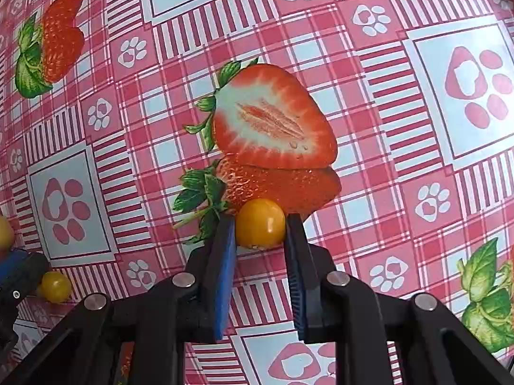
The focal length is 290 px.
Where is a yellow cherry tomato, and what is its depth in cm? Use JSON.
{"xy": [260, 224], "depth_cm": 10.8}
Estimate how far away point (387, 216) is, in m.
0.123
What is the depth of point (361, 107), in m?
0.127
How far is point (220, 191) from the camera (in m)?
0.137
